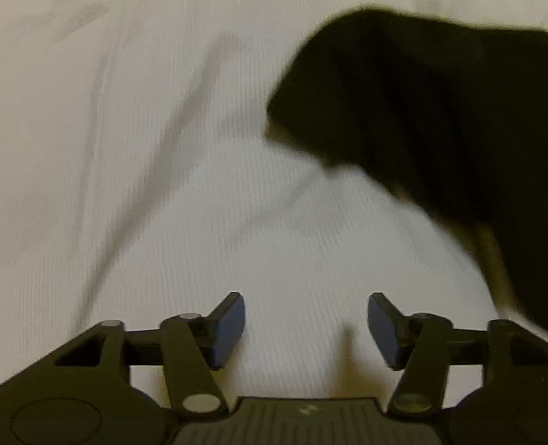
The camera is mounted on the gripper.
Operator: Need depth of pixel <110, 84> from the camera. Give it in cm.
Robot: About 23.9 centimeters.
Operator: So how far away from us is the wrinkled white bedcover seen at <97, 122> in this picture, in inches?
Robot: About 9.0 inches.
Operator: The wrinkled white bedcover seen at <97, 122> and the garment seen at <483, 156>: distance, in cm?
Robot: About 26.5 centimeters.
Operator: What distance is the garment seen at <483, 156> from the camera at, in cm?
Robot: About 19.9 centimeters.
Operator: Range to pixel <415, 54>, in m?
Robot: About 0.208 meters.
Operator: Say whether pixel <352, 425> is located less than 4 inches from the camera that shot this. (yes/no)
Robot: Yes.
